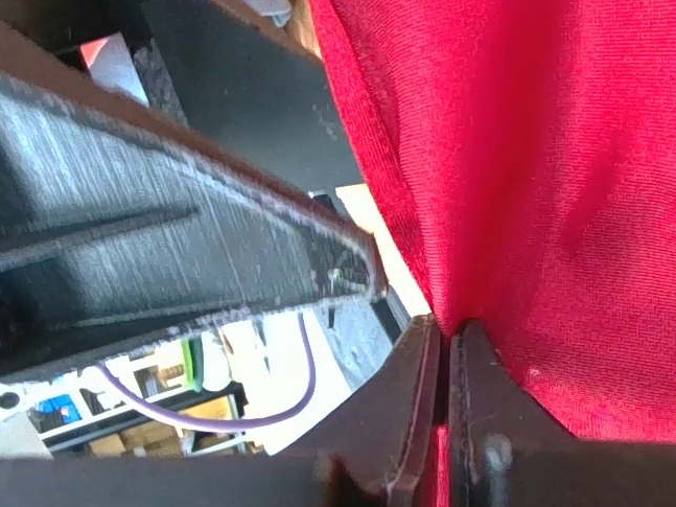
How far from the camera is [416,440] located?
8.2cm

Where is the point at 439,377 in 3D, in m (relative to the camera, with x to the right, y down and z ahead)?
(0.017, 0.021, 0.111)

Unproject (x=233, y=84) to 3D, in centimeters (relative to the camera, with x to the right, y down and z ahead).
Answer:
(-2.7, -4.6, 19.0)

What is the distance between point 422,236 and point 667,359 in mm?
57

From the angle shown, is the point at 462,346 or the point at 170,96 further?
the point at 170,96

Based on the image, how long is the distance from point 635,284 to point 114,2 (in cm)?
15.4

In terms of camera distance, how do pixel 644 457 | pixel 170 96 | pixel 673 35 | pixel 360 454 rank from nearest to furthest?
pixel 644 457 → pixel 360 454 → pixel 673 35 → pixel 170 96

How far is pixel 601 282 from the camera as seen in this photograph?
138 mm

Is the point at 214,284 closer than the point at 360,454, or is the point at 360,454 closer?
the point at 360,454

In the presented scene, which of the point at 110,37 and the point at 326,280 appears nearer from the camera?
the point at 326,280

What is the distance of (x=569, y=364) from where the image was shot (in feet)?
0.478

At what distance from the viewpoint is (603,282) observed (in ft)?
0.451

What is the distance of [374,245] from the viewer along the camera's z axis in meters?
0.129

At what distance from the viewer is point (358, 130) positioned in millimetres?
142

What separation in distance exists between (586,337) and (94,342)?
0.101 meters

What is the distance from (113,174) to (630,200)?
99 mm

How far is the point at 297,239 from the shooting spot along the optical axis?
0.125m

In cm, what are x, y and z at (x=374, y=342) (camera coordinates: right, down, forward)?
(2.3, 5.3, 40.1)

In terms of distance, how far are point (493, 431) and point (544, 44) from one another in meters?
0.082

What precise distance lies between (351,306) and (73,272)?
293 millimetres

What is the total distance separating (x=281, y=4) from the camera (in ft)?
1.141

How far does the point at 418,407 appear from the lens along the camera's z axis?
93 mm

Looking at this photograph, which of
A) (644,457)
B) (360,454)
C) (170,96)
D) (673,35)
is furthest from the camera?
(170,96)
